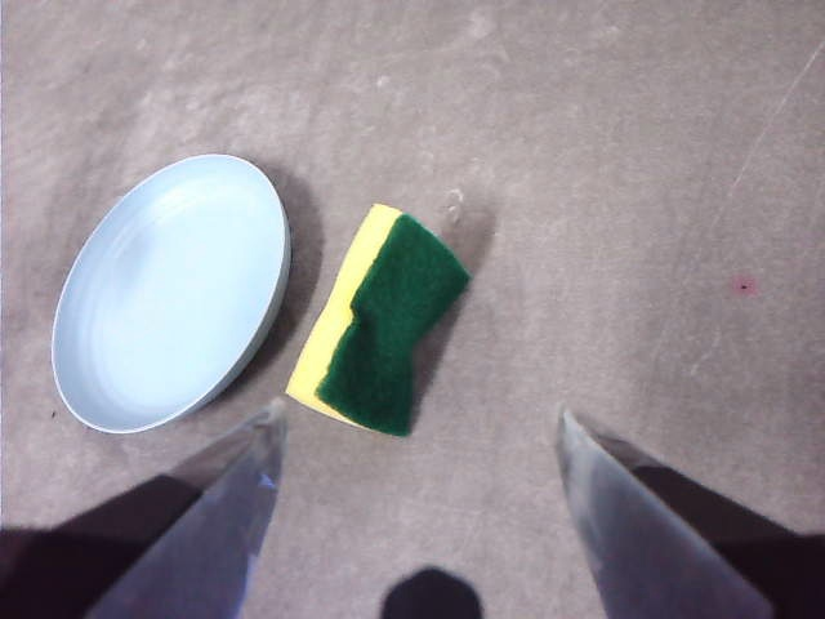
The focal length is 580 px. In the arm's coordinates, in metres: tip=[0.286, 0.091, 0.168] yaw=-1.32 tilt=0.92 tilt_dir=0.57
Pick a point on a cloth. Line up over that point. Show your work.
Cloth: pixel (380, 320)
Going straight down, the gripper lands at: (553, 518)
Gap right in the image ≈ -0.065 m
Gap up in the image ≈ 0.088 m
Image right, in the arm's axes = (cos(yaw), sin(yaw)) = (cos(-1.32), sin(-1.32)) = (0.248, -0.969)
Image up, in the arm's axes = (-sin(yaw), cos(yaw)) = (0.969, 0.248)
Move = gap right · image right + gap up · image up = -0.065 · (0.248, -0.969) + 0.088 · (0.969, 0.248) = (0.069, 0.085) m
New position = tip + move = (0.286, 0.091) + (0.069, 0.085) = (0.355, 0.176) m
Distance to move = √(0.069² + 0.085²) = 0.109 m
Lined up already (within 0.02 m)? 0.109 ≥ 0.02, so no
